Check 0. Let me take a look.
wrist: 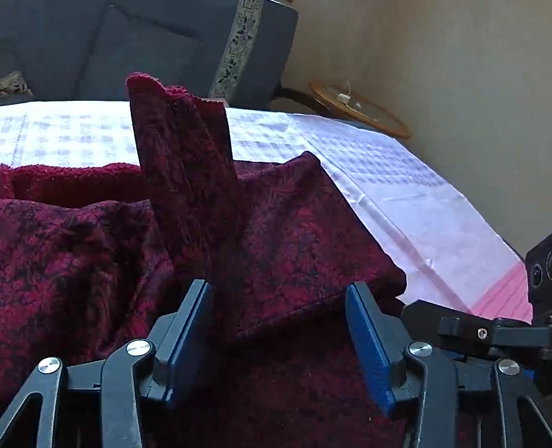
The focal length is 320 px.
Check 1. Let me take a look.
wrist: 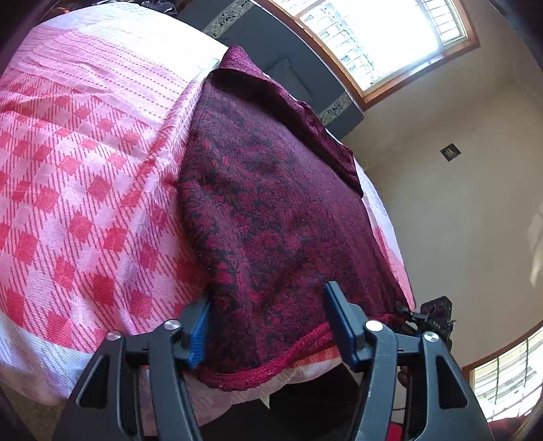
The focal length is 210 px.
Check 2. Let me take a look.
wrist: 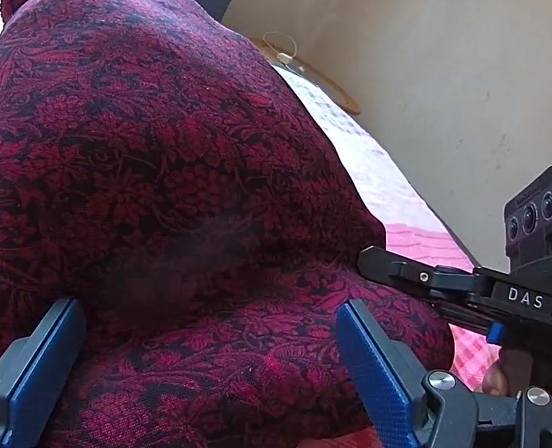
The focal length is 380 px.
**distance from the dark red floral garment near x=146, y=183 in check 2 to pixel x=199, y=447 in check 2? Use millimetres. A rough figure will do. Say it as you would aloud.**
ninety millimetres

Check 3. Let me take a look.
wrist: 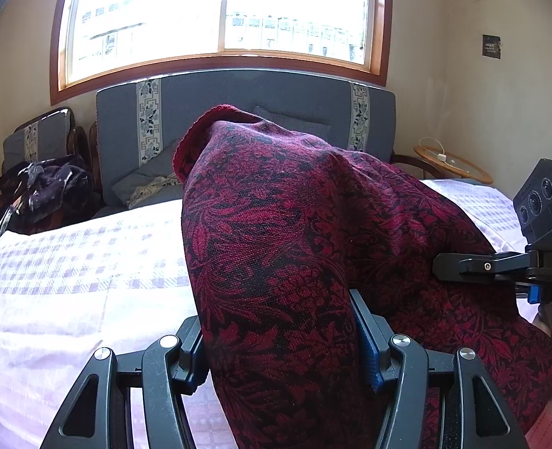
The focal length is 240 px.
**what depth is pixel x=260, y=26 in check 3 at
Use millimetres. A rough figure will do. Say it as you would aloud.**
one thousand forty-seven millimetres

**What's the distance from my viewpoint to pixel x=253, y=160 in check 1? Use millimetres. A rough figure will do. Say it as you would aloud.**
one hundred ninety-seven millimetres

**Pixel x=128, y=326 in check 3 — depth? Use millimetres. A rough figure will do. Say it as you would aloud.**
one hundred sixty-one millimetres

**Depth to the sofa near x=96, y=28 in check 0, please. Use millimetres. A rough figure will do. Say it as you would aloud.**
seven hundred sixty-eight millimetres

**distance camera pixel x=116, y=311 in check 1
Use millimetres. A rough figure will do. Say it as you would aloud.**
sixty-nine millimetres

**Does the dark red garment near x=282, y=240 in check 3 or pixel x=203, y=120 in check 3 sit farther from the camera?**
pixel x=203, y=120 in check 3

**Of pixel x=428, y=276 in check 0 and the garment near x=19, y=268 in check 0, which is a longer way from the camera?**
pixel x=428, y=276 in check 0

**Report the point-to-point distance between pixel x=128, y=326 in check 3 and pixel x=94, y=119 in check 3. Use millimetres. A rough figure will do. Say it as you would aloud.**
one thousand two hundred thirty-two millimetres

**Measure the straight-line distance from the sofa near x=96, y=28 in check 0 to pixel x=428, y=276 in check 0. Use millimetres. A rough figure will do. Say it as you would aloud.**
one thousand one hundred twenty-seven millimetres

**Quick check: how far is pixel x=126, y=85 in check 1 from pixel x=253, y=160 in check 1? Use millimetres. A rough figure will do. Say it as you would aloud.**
one hundred fifty-six millimetres

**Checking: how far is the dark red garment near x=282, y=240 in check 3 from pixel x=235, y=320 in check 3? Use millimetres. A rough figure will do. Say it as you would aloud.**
thirty-four millimetres

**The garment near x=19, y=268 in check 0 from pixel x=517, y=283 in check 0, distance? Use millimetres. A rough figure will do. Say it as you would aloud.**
six hundred forty-two millimetres

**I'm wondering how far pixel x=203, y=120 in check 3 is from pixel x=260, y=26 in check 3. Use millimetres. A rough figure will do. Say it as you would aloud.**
one thousand four hundred eighteen millimetres

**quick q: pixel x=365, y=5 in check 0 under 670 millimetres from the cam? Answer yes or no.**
no

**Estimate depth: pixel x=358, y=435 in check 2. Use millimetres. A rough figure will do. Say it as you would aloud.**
one hundred ninety-six millimetres

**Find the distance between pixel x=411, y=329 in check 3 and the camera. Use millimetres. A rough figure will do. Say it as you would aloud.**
one hundred thirty-four millimetres

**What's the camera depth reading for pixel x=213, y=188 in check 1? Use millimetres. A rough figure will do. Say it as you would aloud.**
one hundred forty-six millimetres

